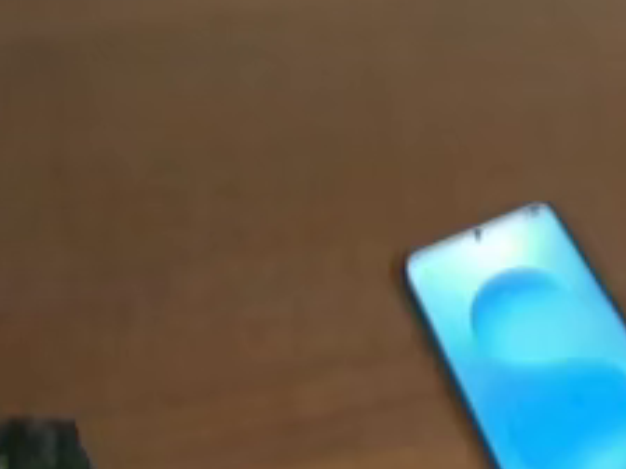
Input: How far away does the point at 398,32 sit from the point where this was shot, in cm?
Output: Maybe 50.0 centimeters.
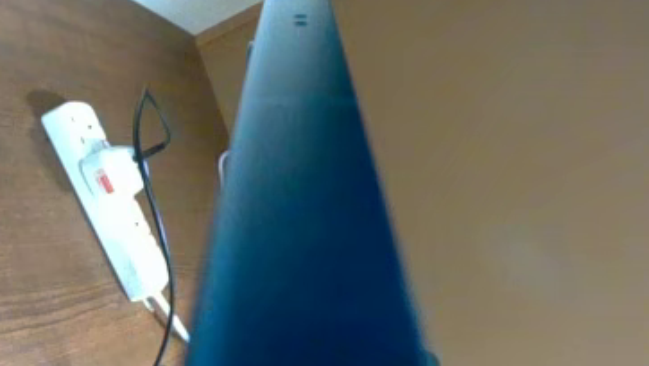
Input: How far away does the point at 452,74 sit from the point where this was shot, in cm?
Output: Maybe 93.4 centimeters.
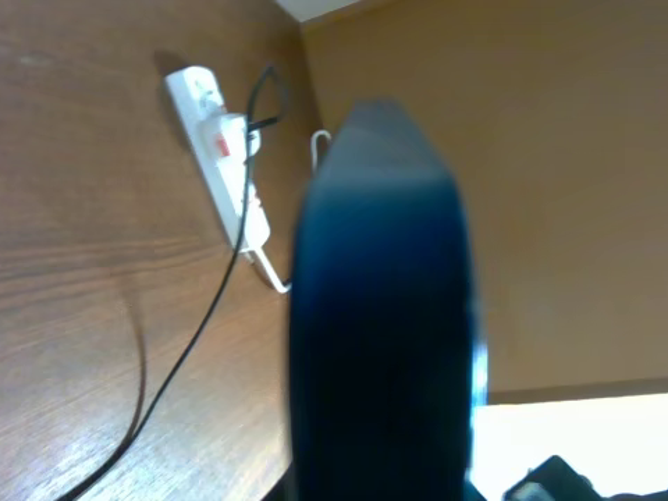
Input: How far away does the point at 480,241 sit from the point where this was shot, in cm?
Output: Maybe 85.8 centimeters.
